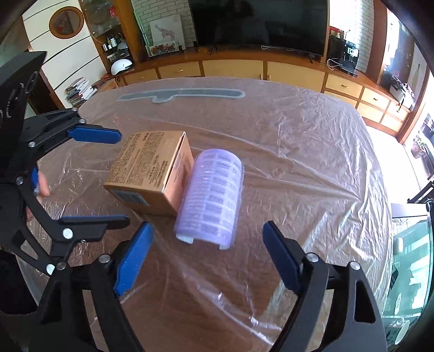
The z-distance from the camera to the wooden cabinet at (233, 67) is 48.7 inches.
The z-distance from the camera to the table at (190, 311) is 3.8 inches.
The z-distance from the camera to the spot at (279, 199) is 5.3 inches.
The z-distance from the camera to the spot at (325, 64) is 39.1 inches.
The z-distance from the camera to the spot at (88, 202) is 6.3 inches.
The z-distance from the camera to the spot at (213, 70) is 51.0 inches.
